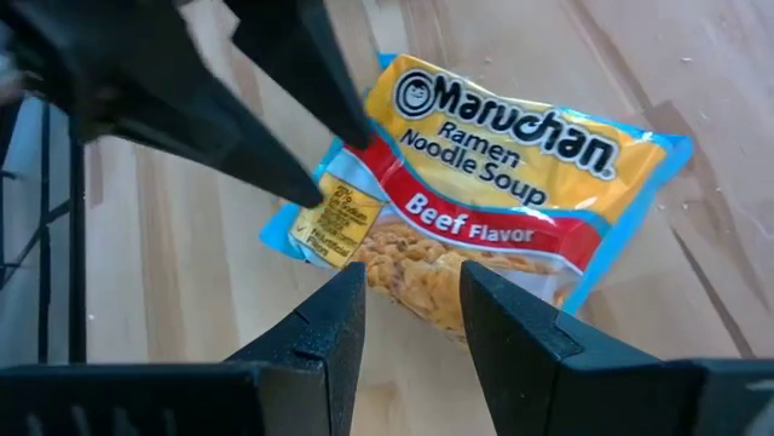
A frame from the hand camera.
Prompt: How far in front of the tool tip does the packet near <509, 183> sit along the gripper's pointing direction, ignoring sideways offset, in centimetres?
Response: For the fingertips to be even with the packet near <509, 183>, the arm must advance 5.3 centimetres.

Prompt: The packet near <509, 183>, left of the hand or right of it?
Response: Aligning the TCP with the packet near <509, 183> requires a shift to the right.

